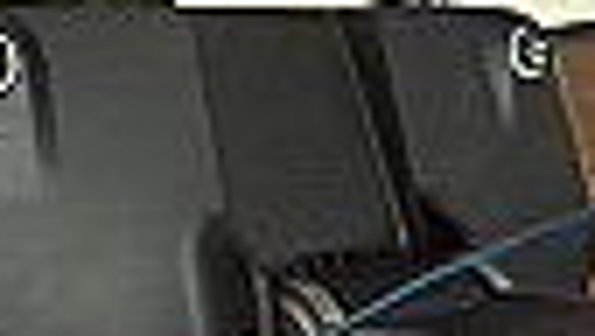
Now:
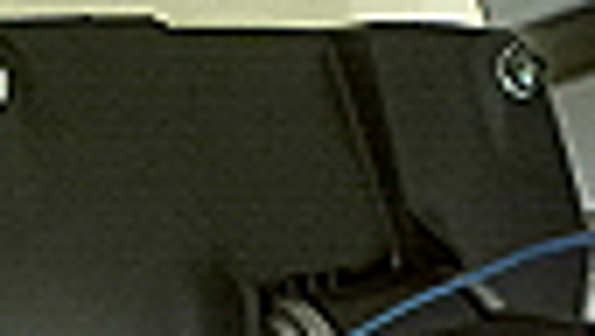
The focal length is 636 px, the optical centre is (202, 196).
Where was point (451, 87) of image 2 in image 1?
[459, 66]
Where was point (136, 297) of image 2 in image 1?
[145, 276]
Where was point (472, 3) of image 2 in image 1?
out of view
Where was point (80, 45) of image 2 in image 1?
[88, 23]
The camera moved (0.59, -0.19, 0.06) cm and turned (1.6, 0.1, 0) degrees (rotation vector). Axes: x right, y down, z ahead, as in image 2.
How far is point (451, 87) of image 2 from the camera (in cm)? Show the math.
In image 1: (459, 66)
Lens distortion: small
Corrected for the turn = (459, 66) rotated by (-1.6, -0.1, 0) degrees = (456, 84)
Parallax in x = 456 − 451 = 5 px, too small to triangulate
Depth ≈ 61.8 cm
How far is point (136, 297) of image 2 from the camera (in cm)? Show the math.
In image 1: (145, 276)
Lens distortion: small
Corrected for the turn = (145, 276) rotated by (-1.6, -0.1, 0) degrees = (144, 294)
Parallax in x = 144 − 136 = 8 px, too small to triangulate
Depth ≈ 45.2 cm
